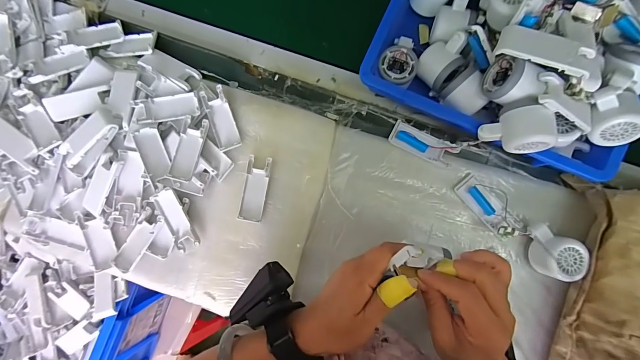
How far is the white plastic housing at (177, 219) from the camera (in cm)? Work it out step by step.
Opposite edges: (160, 190), (191, 248)
Real size ≈ 10.5 cm
Size in pixels = √((191 − 160)² + (248 − 190)²) = 66 px
Focal length ≈ 320 px
Depth = focal length × real size ÷ size in pixels = 320 × 10.5 ÷ 66 = 50.9 cm
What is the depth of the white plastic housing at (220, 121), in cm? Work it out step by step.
Opposite edges: (203, 82), (227, 150)
Real size ≈ 11.8 cm
Size in pixels = √((227 − 203)² + (150 − 82)²) = 72 px
Depth = focal length × real size ÷ size in pixels = 320 × 11.8 ÷ 72 = 52.4 cm
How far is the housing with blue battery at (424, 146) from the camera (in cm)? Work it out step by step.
Opposite edges: (388, 137), (449, 165)
Real size ≈ 10.5 cm
Size in pixels = √((449 − 388)² + (165 − 137)²) = 67 px
Depth = focal length × real size ÷ size in pixels = 320 × 10.5 ÷ 67 = 50.1 cm
